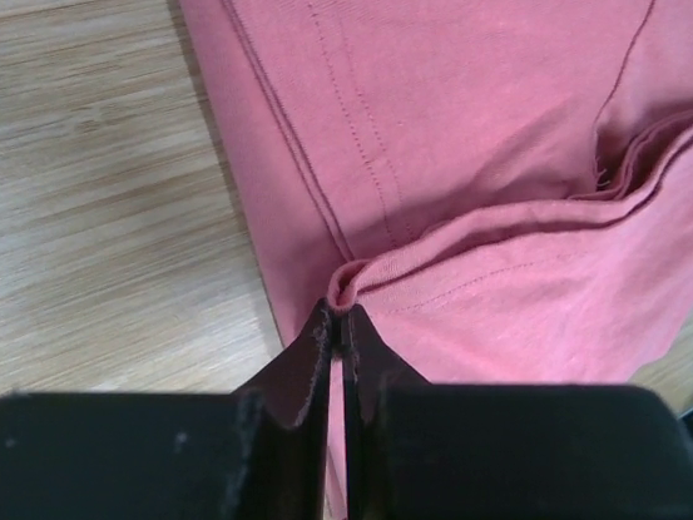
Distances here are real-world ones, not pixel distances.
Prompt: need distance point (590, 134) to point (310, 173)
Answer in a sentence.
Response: My estimate is 0.110 m.

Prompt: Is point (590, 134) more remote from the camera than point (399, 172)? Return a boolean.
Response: True

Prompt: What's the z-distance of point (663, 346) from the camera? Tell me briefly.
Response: 0.313 m.

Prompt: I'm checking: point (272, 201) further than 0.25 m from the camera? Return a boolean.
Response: False

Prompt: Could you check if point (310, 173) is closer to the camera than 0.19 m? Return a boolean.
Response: True

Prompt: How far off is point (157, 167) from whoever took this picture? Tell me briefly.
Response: Approximately 0.122 m.

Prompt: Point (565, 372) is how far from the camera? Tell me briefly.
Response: Maybe 0.260 m.

